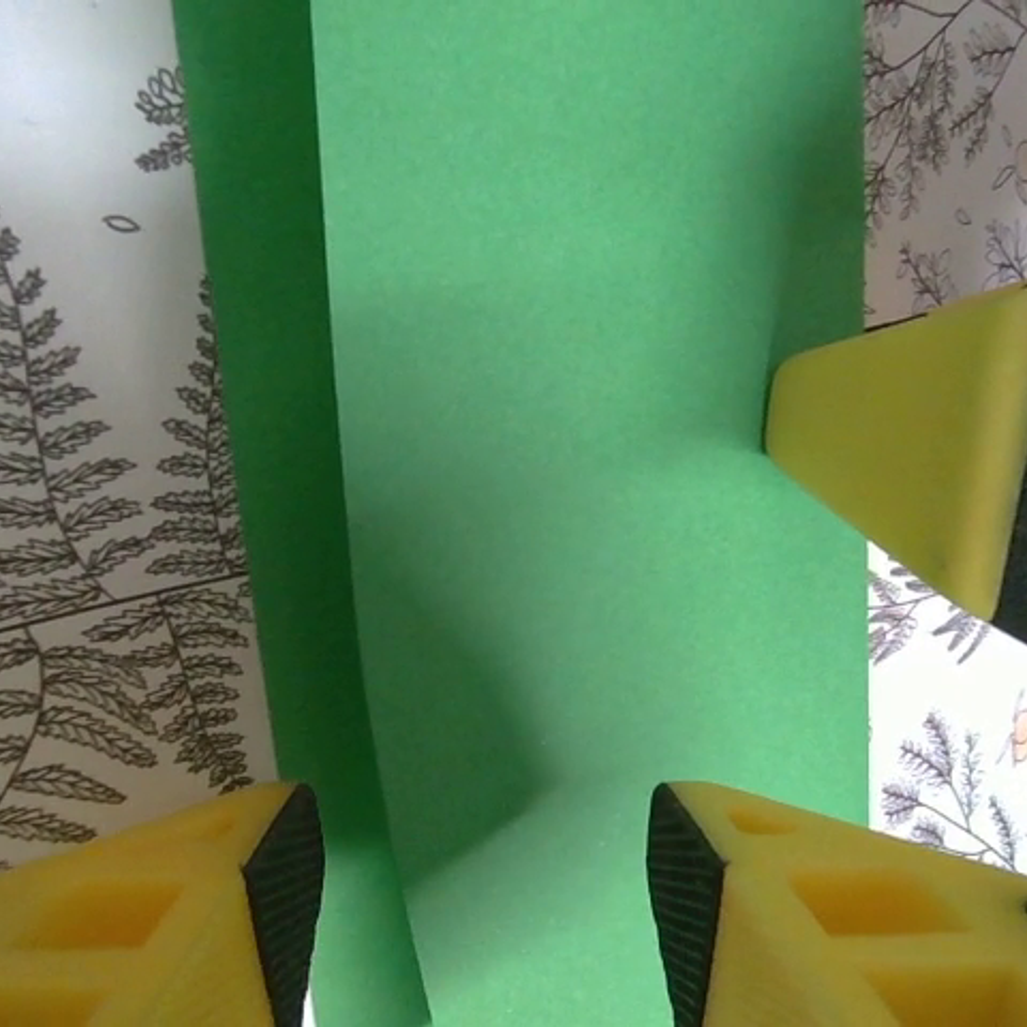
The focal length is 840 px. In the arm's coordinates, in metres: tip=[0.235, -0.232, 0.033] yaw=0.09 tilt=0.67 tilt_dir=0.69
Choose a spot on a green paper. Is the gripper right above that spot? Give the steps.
Green paper: at (593, 204)
Where the gripper would land: (440, 790)
Error right in the image ≈ 0.021 m
Error up in the image ≈ 0.071 m
Image right, in the arm's axes = (cos(yaw), sin(yaw)) = (cos(0.09), sin(0.09)) = (0.996, 0.090)
Image up, in the arm's axes = (-sin(yaw), cos(yaw)) = (-0.090, 0.996)
Move = error right × image right + error up × image up = 0.021 × (0.996, 0.090) + 0.071 × (-0.090, 0.996) = (0.015, 0.073) m
New position = tip + move = (0.235, -0.232) + (0.015, 0.073) = (0.250, -0.159) m
Length of the move = √(0.015² + 0.073²) = 0.075 m
Lined up (within 0.02 m)? 0.075 ≥ 0.02, so no
